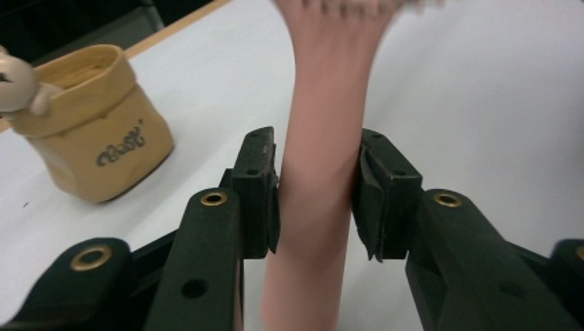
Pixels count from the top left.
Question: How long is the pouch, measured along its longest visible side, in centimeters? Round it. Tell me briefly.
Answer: I'd say 10 centimeters.

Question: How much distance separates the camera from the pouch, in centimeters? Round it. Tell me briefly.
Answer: The camera is 18 centimeters from the pouch.

